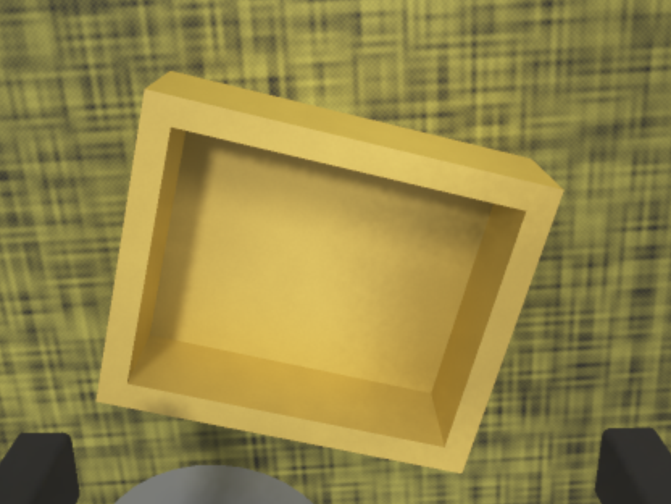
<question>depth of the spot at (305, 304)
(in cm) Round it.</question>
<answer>21</answer>
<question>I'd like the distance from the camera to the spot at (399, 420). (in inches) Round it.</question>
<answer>8</answer>
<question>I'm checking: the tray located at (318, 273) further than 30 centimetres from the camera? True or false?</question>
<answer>False</answer>
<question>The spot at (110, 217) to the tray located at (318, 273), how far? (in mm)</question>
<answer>56</answer>
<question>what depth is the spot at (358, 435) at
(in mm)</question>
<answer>190</answer>
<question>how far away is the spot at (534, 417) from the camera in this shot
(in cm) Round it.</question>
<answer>22</answer>
